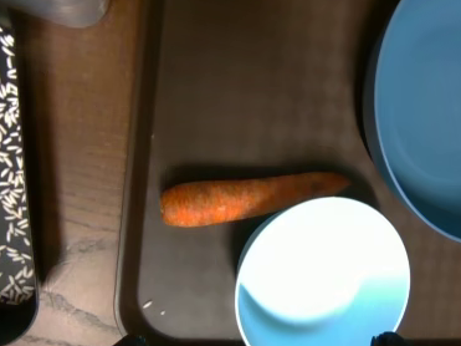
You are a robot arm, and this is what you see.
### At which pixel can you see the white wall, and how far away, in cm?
I can't spot any white wall.

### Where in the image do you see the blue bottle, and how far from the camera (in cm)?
The camera can't see the blue bottle from here.

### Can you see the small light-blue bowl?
yes

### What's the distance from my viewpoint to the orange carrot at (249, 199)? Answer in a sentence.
The orange carrot at (249, 199) is at a depth of 25.7 cm.

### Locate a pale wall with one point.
There isn't a pale wall in this view.

